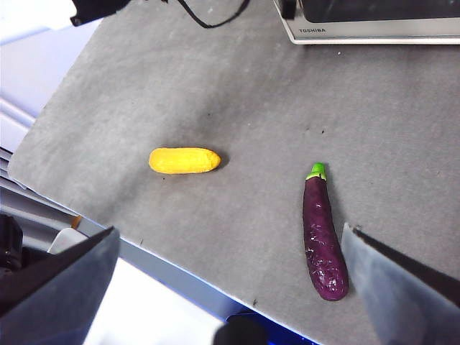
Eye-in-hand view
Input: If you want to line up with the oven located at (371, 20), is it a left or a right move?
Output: Right, judging by the image.
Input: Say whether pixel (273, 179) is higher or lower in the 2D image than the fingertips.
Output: In the 2D image, pixel (273, 179) appears higher than the fingertips.
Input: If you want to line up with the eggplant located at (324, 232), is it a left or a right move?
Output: Right, judging by the image.
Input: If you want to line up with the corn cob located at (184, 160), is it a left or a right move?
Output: Left, judging by the image.
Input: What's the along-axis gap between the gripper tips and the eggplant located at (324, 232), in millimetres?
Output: 207 millimetres or so.
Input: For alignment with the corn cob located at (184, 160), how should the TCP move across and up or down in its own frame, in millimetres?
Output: Shift 80 millimetres left and 93 millimetres down.
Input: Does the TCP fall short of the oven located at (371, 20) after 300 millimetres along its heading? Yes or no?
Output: Yes.
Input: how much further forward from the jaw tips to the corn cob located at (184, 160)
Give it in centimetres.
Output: 36.9 centimetres in the pointing direction.
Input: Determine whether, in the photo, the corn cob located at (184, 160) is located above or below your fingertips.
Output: The corn cob located at (184, 160) appears above the fingertips in the photo.
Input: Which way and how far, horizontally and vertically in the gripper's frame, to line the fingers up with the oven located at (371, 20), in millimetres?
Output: The gripper should go 174 millimetres right and 102 millimetres up.
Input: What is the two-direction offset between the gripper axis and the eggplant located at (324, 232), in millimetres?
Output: Move 98 millimetres right and 121 millimetres down.
